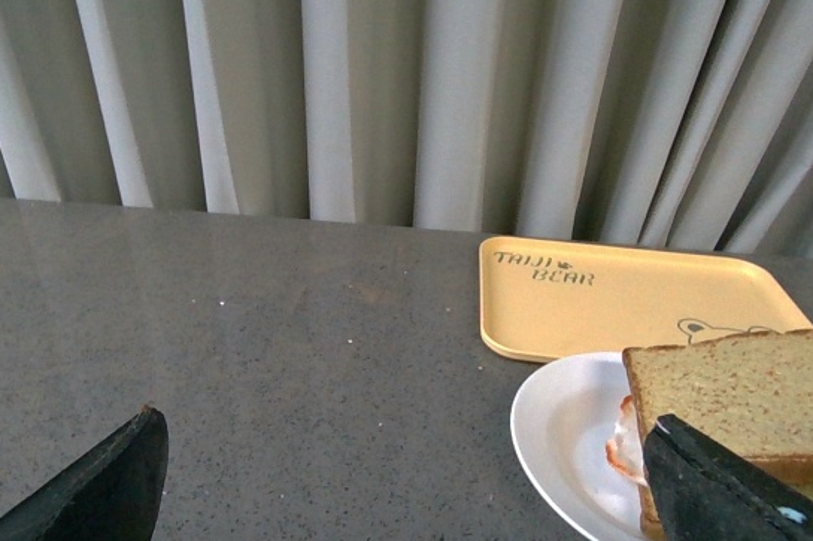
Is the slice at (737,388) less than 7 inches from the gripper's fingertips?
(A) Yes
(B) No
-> B
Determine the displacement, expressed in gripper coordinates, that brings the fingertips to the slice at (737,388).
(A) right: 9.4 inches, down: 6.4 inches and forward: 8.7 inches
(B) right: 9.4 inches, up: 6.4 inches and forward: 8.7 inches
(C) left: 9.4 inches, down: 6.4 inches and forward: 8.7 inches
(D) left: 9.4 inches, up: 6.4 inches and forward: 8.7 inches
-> A
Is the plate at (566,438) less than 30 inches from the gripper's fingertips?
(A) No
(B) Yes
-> B
